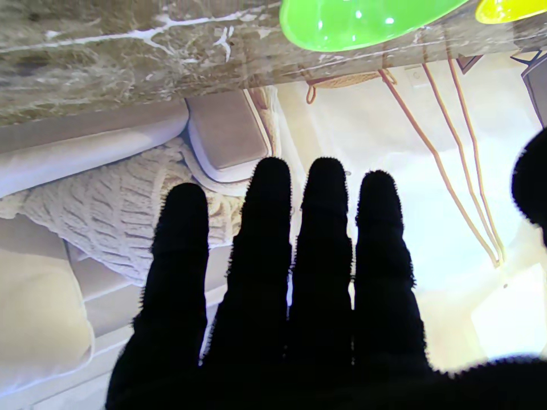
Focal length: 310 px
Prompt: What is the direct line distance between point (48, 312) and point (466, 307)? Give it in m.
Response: Somewhere around 0.678 metres.

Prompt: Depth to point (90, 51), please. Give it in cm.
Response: It's 27.5 centimetres away.

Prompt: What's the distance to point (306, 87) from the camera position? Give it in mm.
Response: About 546 millimetres.

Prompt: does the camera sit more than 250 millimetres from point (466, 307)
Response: Yes

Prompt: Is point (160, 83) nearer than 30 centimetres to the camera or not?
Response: No

